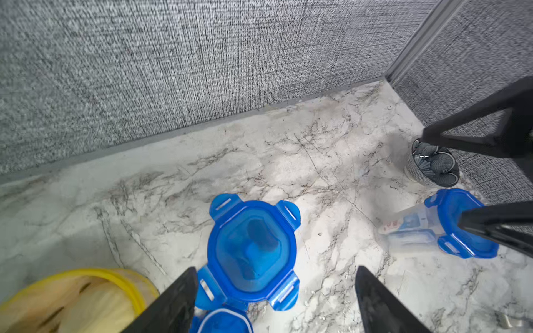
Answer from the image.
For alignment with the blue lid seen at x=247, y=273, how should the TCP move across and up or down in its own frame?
2.3 cm to the left, 6.9 cm down
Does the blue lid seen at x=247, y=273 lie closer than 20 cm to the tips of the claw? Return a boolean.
True
